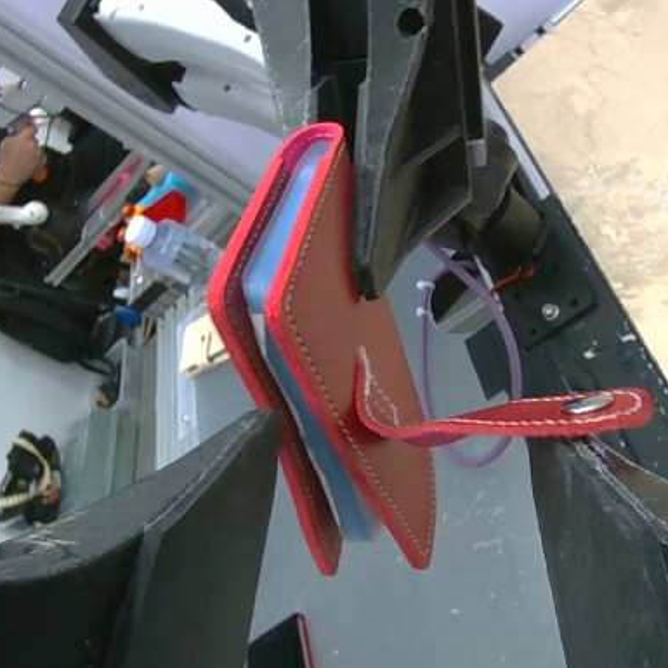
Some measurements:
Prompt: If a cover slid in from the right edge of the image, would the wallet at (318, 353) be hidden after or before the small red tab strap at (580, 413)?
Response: after

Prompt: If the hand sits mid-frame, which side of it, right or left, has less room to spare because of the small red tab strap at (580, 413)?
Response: right

